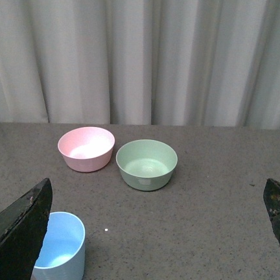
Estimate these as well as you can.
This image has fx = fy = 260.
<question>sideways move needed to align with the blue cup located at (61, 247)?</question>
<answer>left by 11.0 centimetres</answer>
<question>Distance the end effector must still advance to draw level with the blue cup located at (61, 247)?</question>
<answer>15.5 centimetres</answer>
